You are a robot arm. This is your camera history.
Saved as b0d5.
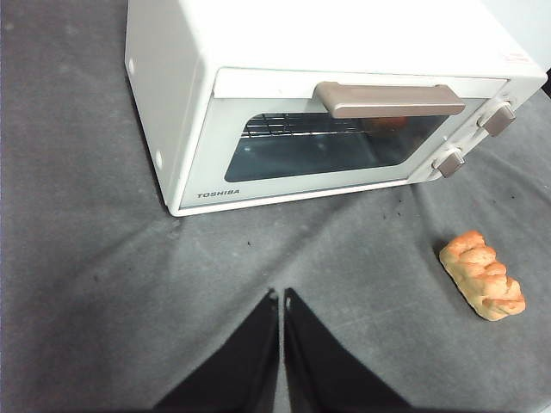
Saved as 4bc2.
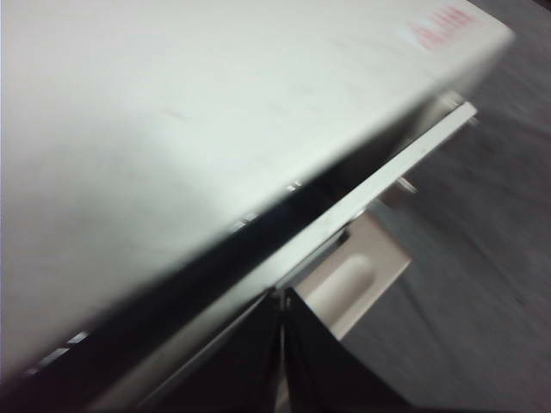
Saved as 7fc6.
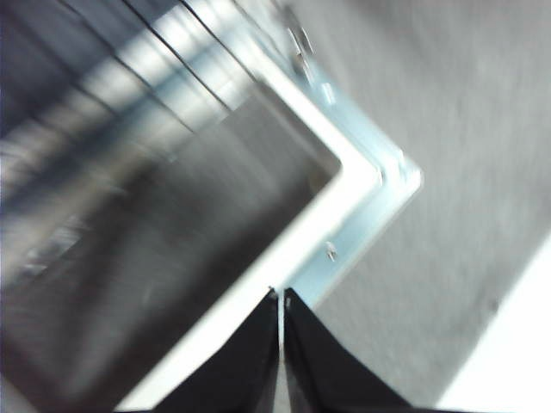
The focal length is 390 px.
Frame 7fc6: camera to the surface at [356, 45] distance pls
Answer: roughly 32.2 cm
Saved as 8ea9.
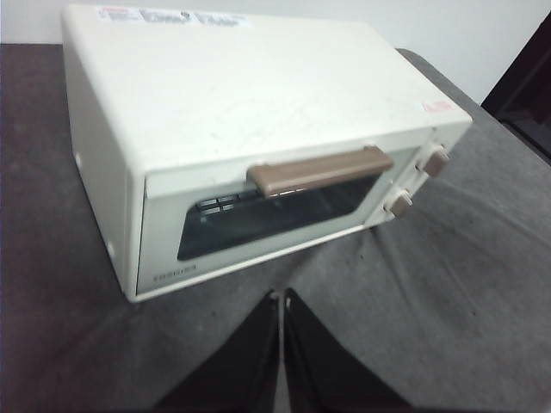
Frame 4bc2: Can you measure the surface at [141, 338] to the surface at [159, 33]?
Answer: roughly 11.3 cm
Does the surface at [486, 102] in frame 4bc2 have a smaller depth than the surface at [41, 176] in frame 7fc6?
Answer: no
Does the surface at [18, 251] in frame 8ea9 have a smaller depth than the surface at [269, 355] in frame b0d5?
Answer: no
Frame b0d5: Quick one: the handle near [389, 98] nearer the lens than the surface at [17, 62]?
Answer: yes
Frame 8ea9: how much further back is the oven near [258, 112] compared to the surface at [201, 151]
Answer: roughly 4.9 cm
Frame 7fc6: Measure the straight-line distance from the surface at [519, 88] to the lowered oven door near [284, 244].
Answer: roughly 27.6 cm
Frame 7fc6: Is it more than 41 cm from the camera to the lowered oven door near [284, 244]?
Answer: no
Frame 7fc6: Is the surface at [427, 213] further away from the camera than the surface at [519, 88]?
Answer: no
